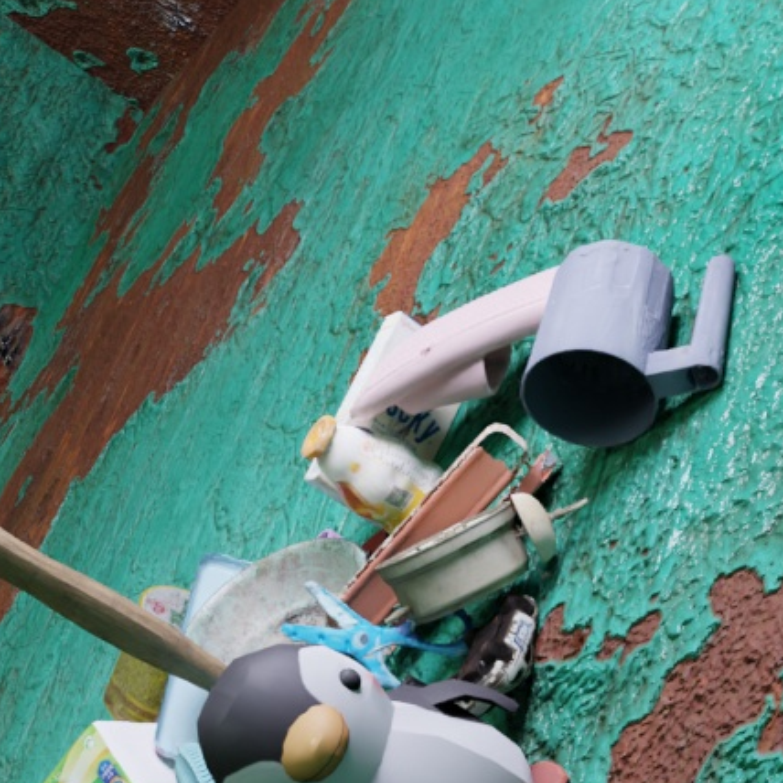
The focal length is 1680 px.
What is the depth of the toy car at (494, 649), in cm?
100.3
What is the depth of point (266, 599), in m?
1.21
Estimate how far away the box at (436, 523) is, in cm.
112.0
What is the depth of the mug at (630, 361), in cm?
103.7
